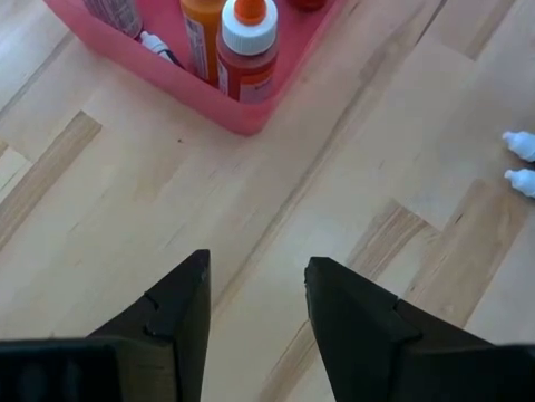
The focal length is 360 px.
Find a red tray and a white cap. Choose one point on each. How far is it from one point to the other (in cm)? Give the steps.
Red tray: pixel (242, 117), depth ≈ 22.6 cm
White cap: pixel (250, 39), depth ≈ 17.1 cm
Offset in the image plane ≈ 2.4 cm
Depth offset = 22.6 - 17.1 = 5.5 cm
Distance = sqrt(offset in the image plane^2 + depth offset^2) = sqrt(2.4^2 + 5.5^2) = 6.0 cm
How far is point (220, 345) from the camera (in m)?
0.235
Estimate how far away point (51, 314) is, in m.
0.240
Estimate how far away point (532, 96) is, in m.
0.264
